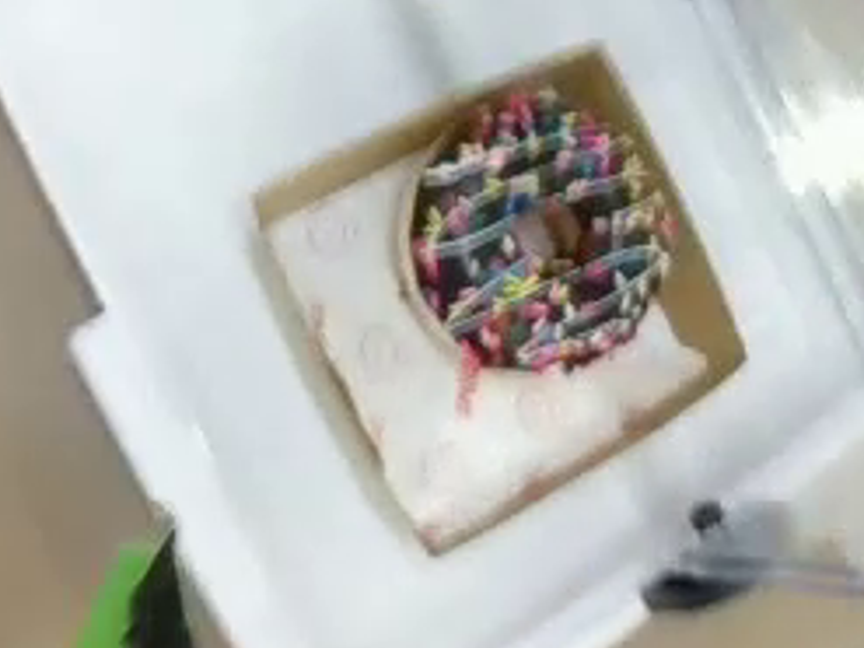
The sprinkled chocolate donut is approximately 8.9 cm in width.
